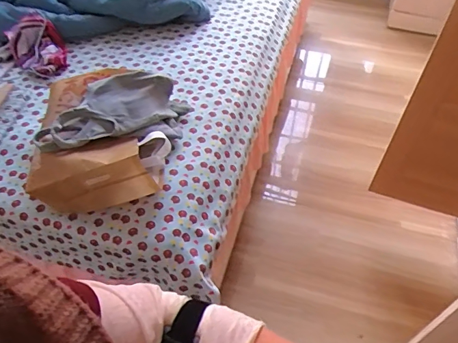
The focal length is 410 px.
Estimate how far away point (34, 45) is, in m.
1.27
